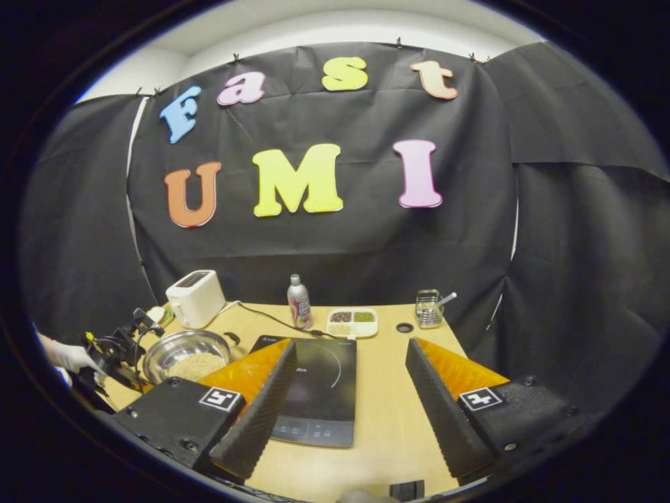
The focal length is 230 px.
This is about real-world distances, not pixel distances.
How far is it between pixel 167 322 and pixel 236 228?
0.48 meters

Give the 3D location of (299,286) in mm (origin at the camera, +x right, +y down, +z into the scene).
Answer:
(-97, 107, 597)

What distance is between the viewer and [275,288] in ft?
2.58

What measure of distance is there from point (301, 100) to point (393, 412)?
1069mm

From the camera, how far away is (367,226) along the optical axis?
706 millimetres

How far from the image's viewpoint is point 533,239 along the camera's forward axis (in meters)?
0.54

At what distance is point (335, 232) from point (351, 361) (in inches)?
17.74

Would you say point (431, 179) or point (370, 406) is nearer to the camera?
point (370, 406)

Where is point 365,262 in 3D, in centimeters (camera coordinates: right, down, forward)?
(10.1, 4.1, 73.4)

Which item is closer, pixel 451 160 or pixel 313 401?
pixel 313 401

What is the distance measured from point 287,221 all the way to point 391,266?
1.284ft

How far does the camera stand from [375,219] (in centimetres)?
70.0

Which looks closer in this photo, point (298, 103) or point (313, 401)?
point (313, 401)

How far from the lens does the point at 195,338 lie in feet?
1.50

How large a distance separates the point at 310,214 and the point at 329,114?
16.90 inches

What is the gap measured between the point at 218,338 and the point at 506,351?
1.04 metres

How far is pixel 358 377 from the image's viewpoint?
0.41 meters

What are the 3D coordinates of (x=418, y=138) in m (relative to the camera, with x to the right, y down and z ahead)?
(0.280, -0.445, 0.636)

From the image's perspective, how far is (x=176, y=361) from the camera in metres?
0.41

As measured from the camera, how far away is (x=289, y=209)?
2.367ft

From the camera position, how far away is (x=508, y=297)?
2.228 ft
